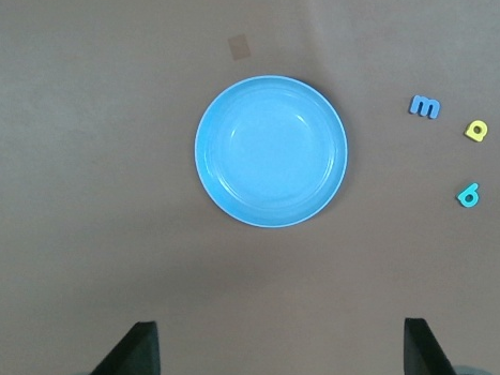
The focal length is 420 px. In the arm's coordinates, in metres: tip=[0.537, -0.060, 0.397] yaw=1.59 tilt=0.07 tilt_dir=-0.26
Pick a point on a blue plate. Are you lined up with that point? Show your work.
Blue plate: at (270, 152)
Going straight down, the gripper lands at: (307, 171)
Gap right in the picture ≈ -0.051 m
Gap up in the picture ≈ 0.026 m
Picture right, in the arm's axes = (cos(yaw), sin(yaw)) = (cos(1.59), sin(1.59)) = (-0.019, 1.000)
Picture up, in the arm's axes = (-sin(yaw), cos(yaw)) = (-1.000, -0.019)
Move = gap right × picture right + gap up × picture up = -0.051 × (-0.019, 1.000) + 0.026 × (-1.000, -0.019) = (-0.025, -0.051) m
Target = tip + move = (0.537, -0.060) + (-0.025, -0.051) = (0.512, -0.111) m
Length of the move = √((-0.025)² + (-0.051)²) = 0.057 m
Lined up (within 0.02 m)? 0.057 ≥ 0.02, so no
